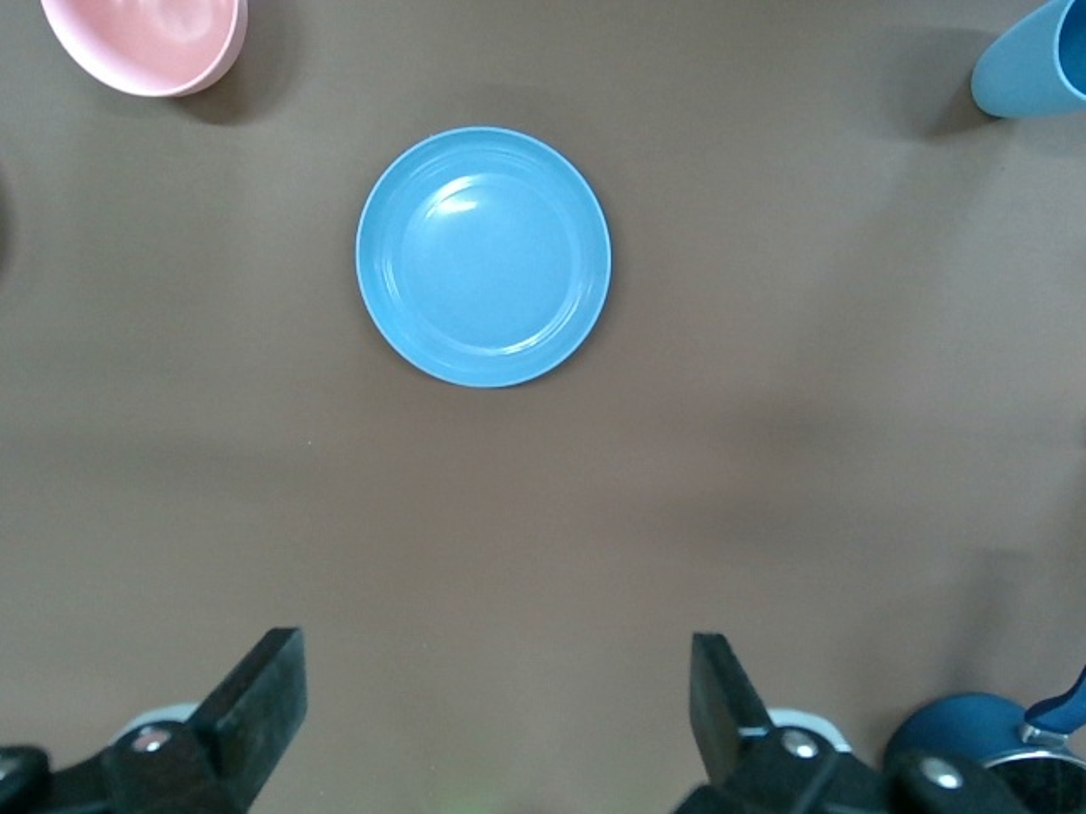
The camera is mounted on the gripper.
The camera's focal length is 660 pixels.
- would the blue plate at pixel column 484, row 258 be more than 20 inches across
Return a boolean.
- false
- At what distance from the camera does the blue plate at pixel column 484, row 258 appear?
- about 52.5 centimeters
